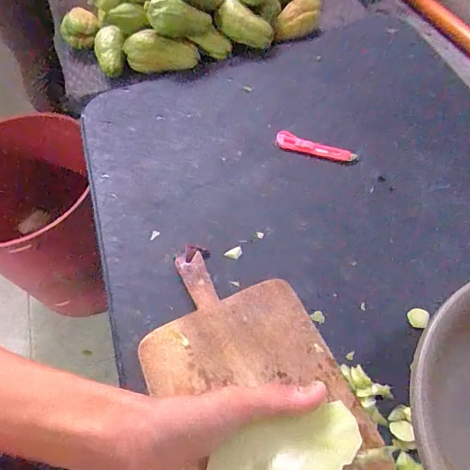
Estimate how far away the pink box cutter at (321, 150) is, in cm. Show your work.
Opposite edges: (276, 136), (355, 160)
Actual size across the view ≈ 15.0 cm
Apparent size = √((355 − 276)² + (160 − 136)²) = 83 px
Focal length ≈ 420 px
Depth = focal length × actual size / apparent size = 420 × 15.0 / 83 = 75.9 cm
